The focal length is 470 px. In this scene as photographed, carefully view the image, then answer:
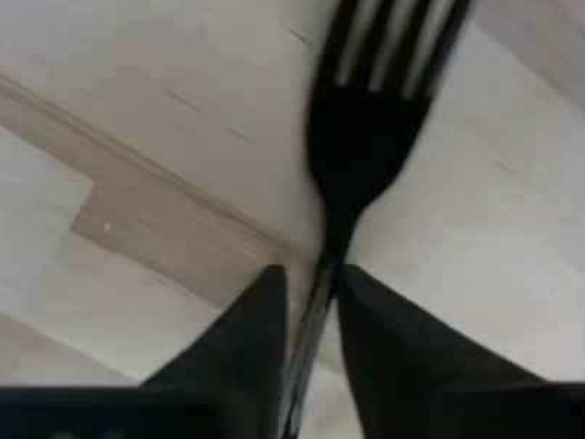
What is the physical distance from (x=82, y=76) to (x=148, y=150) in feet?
0.051

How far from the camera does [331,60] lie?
0.275 ft

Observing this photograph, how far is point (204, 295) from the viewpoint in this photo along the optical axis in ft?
0.293

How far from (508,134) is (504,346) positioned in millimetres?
43

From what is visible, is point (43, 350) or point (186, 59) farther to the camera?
point (43, 350)

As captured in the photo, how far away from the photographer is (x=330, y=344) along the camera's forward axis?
0.097 m

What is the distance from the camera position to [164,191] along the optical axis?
3.20 inches

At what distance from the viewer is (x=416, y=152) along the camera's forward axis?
0.283 feet

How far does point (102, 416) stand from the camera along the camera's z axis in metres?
0.033

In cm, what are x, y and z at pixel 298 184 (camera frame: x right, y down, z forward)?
(0.1, -0.6, 8.6)

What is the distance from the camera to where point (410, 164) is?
0.086 meters

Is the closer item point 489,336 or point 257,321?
point 257,321

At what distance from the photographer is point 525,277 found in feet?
0.302

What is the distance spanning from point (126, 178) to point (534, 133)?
7.1 cm

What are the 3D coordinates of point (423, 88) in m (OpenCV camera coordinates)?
(0.023, -0.024, 0.085)

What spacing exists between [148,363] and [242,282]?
1.06 inches

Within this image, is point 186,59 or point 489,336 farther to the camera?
point 489,336

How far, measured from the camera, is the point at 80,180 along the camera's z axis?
0.079 metres

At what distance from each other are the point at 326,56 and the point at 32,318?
0.077 m

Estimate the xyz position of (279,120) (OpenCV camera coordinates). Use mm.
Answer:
(-2, -17, 81)

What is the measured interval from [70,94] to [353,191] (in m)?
0.051
